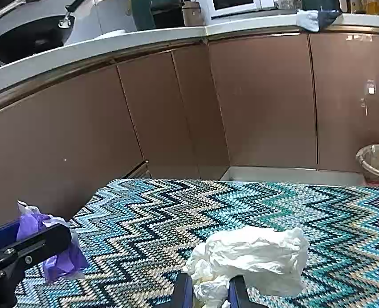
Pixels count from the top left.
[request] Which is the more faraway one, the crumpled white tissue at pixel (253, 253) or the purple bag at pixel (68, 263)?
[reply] purple bag
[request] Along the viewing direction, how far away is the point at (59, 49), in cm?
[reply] 54.1
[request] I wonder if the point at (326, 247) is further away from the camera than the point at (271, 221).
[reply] No
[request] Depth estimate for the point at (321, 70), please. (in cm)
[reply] 100.4
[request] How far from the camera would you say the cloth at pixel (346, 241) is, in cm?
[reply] 29.0
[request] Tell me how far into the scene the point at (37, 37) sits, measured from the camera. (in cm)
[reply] 74.4
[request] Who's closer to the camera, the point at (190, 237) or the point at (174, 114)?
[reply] point at (190, 237)
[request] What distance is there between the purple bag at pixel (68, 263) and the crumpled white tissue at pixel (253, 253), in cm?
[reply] 12.8
